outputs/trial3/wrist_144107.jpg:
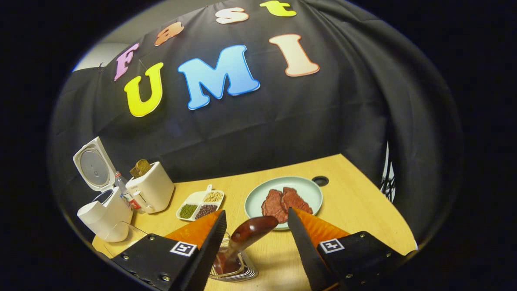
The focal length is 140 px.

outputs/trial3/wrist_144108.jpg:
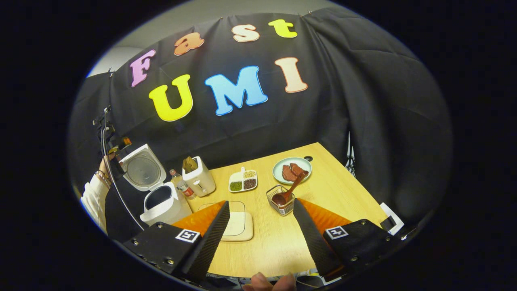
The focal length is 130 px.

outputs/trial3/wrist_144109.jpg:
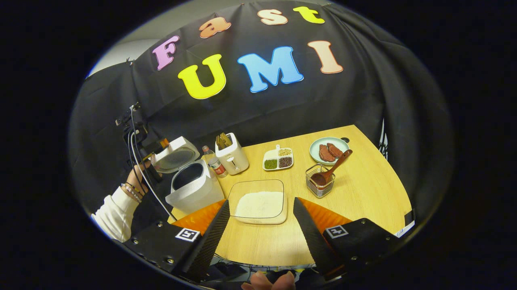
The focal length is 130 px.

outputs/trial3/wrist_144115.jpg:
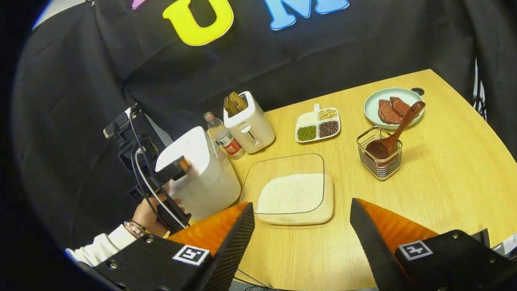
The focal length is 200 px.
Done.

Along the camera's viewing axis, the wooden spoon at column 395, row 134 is 324 millimeters out.
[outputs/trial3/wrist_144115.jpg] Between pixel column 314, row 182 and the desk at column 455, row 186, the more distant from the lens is pixel column 314, row 182.
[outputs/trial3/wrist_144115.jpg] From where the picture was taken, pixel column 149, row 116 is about 1048 millimeters away.
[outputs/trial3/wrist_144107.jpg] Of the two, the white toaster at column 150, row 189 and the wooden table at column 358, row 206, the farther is the white toaster.
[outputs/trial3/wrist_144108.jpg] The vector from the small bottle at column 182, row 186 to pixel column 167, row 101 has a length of 618 millimeters.
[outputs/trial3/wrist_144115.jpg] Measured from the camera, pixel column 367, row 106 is 552 millimeters away.
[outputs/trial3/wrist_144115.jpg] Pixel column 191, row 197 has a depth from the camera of 489 millimeters.
